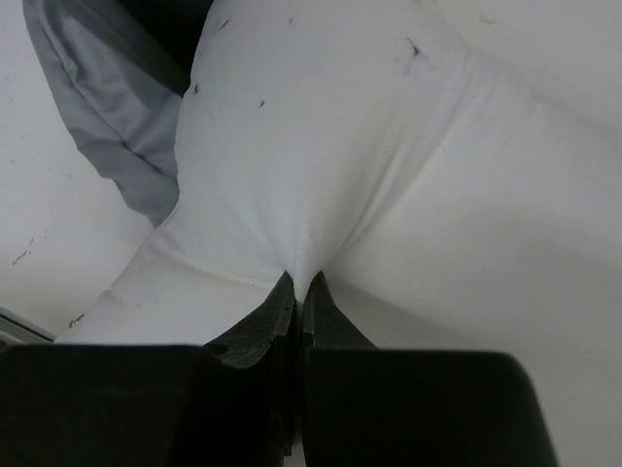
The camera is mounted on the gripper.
Question: Please tell me the depth of pixel x=529, y=184 as seen from the camera. (in m)
Answer: 0.237 meters

Question: Depth to the pillow near x=340, y=146, please. (in m)
Answer: 0.144 meters

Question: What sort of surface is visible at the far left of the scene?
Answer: A pale, off-white surface with dark marks

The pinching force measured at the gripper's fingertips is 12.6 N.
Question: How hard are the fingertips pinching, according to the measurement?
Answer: The fingertips are pinching with a measured force of 12.6 N.

Question: How much distance separates the camera from pixel x=295, y=169? (in m)
Answer: 0.140 meters

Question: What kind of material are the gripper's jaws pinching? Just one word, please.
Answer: Fabric

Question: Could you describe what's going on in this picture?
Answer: A dark two-fingered gripper at the bottom of the view is pinching a large piece of white fabric, which bunches into creases where it is held. Some grey fabric lies at the upper left, next to a very dark area. There are a few small dark marks or specks on the white areas.

